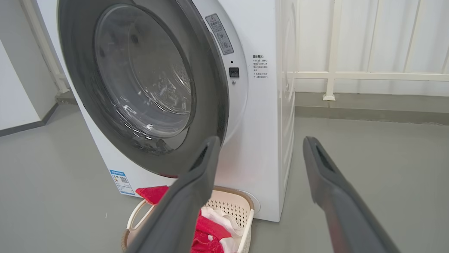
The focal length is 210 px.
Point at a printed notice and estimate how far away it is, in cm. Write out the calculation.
Pixel: (259, 60)
Edge pixels: (260, 55), (260, 78)
Size in pixels = 78 - 55 = 23 px
Physical size ≈ 4.5 cm
Depth = focal length · physical size / size in pixels = 210 · 4.5 / 23 = 41.1 cm
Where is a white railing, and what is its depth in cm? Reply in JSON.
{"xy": [332, 75], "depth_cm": 128.0}
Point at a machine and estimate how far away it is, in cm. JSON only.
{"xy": [171, 25], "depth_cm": 39.2}
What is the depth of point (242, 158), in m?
0.545
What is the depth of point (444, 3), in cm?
106.6
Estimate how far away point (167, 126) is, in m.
0.577
